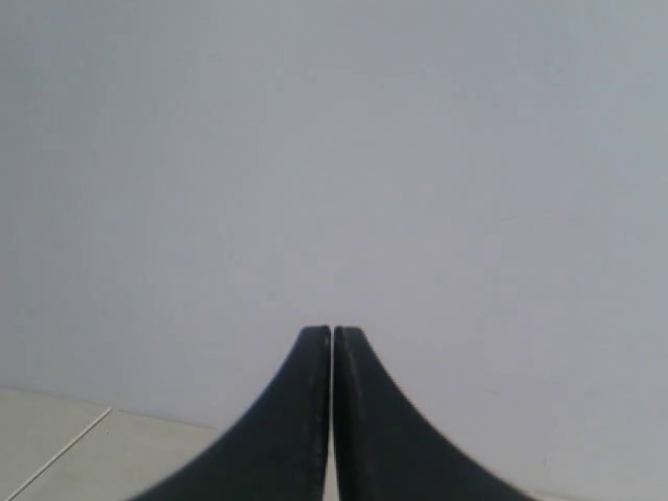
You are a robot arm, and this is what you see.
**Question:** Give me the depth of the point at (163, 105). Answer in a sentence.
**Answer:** The camera is separated from the point at (163, 105) by 64.9 centimetres.

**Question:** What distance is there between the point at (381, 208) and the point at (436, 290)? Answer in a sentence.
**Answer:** The Euclidean distance from the point at (381, 208) to the point at (436, 290) measures 12.6 centimetres.

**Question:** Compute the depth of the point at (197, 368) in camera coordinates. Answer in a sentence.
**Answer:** Along the camera's viewing axis, the point at (197, 368) is 71.4 centimetres out.

